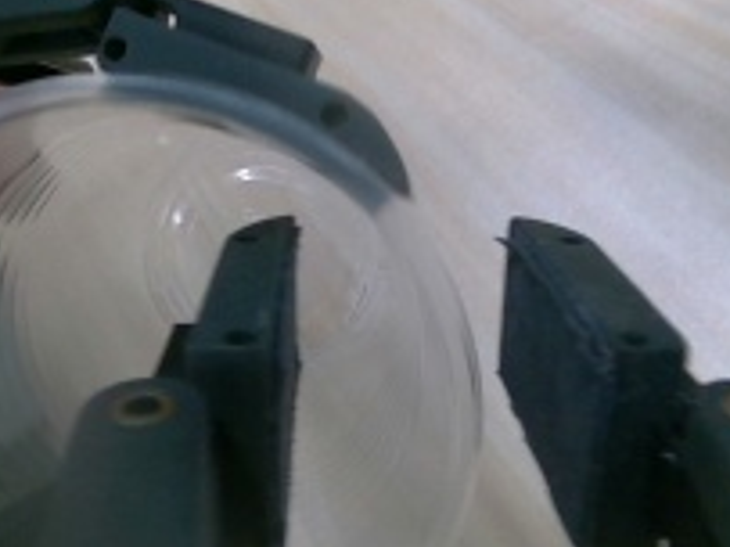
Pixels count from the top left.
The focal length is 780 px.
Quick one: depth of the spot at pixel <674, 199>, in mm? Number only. 188
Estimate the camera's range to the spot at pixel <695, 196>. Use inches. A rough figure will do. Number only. 7
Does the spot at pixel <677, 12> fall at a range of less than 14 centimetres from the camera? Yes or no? no
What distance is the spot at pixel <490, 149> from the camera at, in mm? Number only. 216
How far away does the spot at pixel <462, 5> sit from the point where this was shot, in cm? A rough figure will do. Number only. 24
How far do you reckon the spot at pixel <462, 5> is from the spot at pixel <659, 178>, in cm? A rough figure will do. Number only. 9
